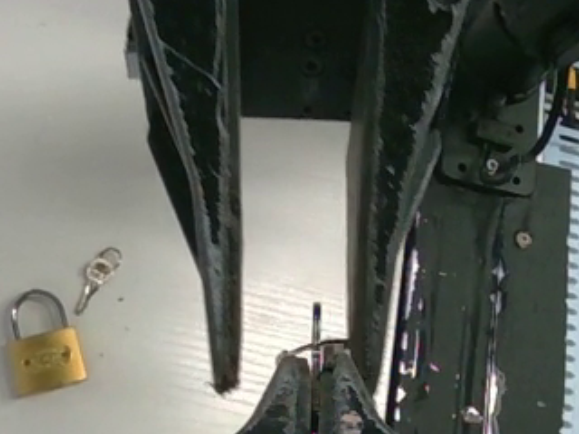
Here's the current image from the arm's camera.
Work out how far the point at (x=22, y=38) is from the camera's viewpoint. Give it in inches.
~19.8 inches
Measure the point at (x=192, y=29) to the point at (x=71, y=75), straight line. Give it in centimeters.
~37.9 centimeters
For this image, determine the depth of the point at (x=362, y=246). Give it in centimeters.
~15.1 centimeters
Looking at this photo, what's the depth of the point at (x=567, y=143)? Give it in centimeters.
~56.1 centimeters
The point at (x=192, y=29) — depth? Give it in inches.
~5.8 inches
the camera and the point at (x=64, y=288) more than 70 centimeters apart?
No
